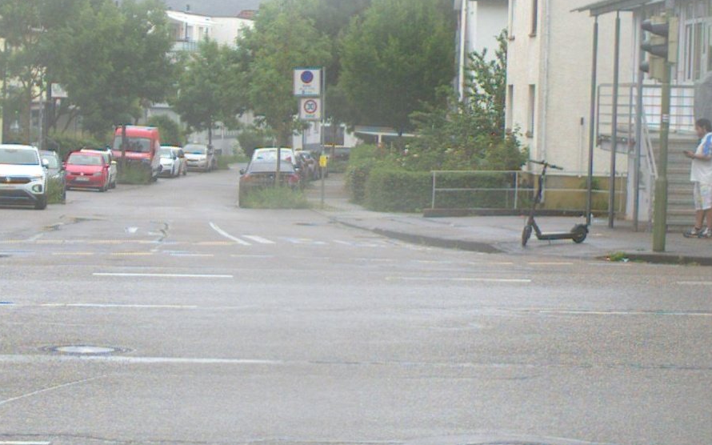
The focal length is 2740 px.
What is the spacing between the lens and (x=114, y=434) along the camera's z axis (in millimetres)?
16382

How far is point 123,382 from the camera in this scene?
61.7ft

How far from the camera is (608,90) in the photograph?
74.8 m

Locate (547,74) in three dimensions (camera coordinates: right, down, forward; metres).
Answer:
(5.42, -4.18, 78.21)

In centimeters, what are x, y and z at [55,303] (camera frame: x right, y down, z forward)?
(-269, 72, 2446)

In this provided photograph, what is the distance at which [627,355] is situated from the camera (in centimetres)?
2120

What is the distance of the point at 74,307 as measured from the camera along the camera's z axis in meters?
24.2

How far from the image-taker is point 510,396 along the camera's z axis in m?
18.4

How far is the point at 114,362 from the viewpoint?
2002 cm

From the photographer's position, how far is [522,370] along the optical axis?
20.0 m

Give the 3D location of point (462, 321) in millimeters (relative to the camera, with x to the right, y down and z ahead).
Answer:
(910, 842, 23597)

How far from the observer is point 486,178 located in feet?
248
